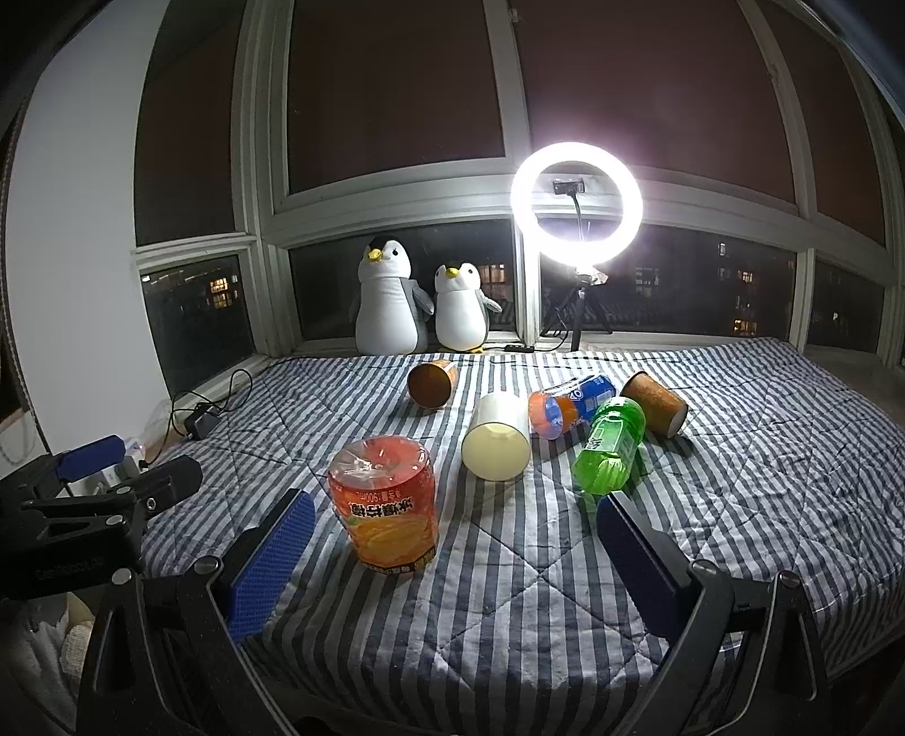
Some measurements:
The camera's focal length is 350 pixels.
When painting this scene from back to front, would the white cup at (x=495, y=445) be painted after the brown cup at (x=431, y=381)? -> yes
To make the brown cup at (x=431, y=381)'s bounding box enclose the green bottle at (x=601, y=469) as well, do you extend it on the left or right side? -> right
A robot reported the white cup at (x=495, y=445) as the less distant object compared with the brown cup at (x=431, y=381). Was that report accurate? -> yes
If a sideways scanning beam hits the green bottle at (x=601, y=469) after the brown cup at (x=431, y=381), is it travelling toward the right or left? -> right
